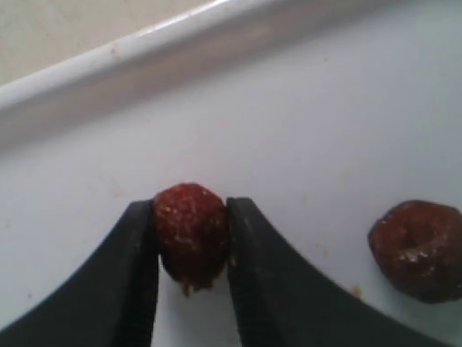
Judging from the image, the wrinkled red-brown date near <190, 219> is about 2.5 cm long.
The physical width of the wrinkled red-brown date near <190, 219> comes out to 1.7 cm.
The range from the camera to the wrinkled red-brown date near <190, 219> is 10.6 cm.
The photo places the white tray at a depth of 12.8 cm.
